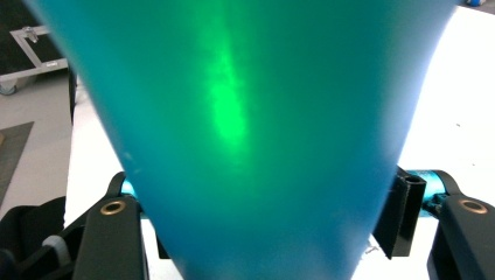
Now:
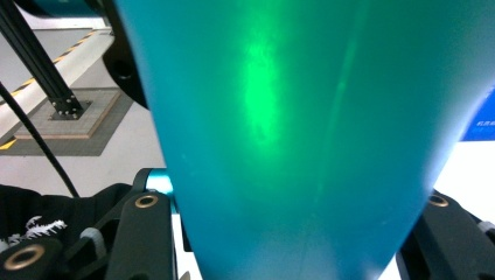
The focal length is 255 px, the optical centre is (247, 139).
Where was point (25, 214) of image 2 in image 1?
out of view
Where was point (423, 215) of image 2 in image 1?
on the gripper
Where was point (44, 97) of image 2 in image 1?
out of view
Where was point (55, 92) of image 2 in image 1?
out of view
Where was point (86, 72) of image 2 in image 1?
out of view
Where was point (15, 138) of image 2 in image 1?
out of view
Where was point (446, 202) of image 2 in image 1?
on the gripper
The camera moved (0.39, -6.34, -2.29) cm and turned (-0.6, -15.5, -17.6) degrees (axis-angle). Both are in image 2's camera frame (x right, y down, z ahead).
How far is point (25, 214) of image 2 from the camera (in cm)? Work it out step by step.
Match in image 1: out of view, so can't triangulate
Depth ≈ 30.2 cm
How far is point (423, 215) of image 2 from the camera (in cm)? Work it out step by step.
Match in image 1: it moves with the camera, so can't triangulate
Depth ≈ 7.0 cm
